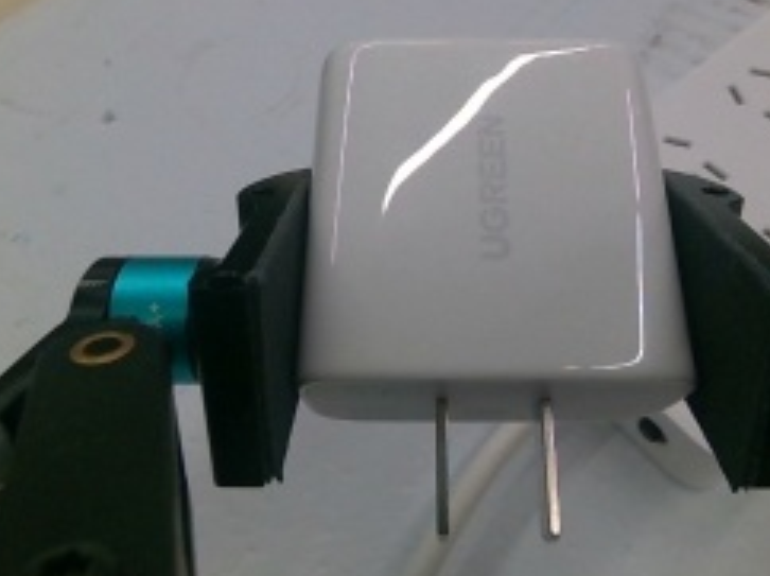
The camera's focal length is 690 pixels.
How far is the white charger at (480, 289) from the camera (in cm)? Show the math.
True span ≈ 4.8 cm
Opposite edges: (307, 289), (676, 289)
Span in the image = 676 − 307 = 369 px
Depth = focal length × true span / span in the image = 690 × 4.8 / 369 = 9.0 cm
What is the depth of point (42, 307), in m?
0.229
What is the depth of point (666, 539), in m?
0.176
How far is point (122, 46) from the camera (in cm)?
29.8
